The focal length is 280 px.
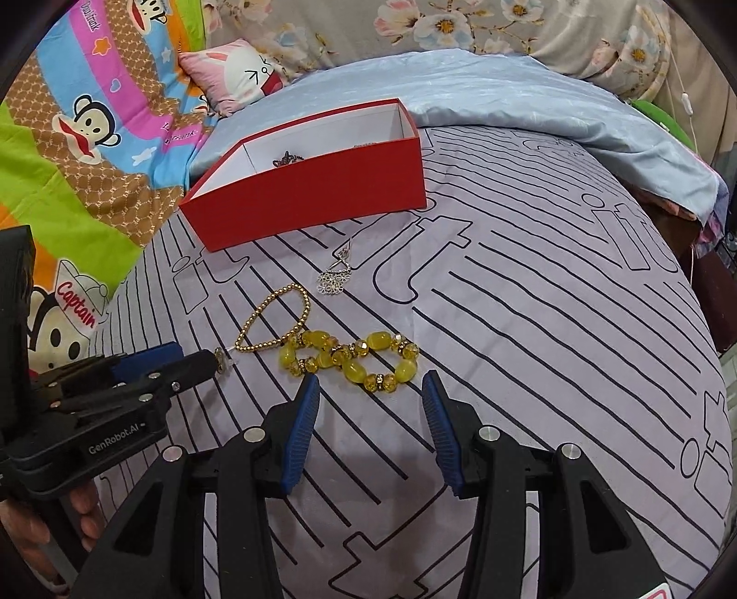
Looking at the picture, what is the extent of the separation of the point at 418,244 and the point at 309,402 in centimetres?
14.5

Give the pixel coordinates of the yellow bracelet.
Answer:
(350, 360)

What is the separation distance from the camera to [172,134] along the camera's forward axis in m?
0.49

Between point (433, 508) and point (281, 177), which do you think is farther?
point (281, 177)

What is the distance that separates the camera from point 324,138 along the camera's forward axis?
33.4cm

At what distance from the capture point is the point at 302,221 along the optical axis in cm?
24.2

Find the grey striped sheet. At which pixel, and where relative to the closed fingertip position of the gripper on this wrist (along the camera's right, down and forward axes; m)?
(553, 323), offset (0.109, -0.029, 0.017)

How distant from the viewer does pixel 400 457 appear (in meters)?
0.12

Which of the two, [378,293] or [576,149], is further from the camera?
[576,149]

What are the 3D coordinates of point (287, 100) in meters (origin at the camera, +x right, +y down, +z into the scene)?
(-0.219, -0.554, 0.584)

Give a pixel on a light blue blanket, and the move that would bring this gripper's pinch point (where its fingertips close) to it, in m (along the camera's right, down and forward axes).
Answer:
(507, 92), offset (0.255, -0.442, 0.242)

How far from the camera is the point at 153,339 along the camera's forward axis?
0.689 feet

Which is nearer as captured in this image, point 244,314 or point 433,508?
point 433,508

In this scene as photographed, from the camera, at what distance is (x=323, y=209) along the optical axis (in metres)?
0.23

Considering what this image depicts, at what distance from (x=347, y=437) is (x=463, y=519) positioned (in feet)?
0.24

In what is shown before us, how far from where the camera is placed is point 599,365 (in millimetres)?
123

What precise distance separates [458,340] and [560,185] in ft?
0.69

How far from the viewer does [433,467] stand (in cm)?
11.9

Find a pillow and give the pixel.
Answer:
[231,79]

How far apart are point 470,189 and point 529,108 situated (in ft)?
0.91

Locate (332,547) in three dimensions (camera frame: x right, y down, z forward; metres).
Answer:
(-0.018, 0.113, 0.100)
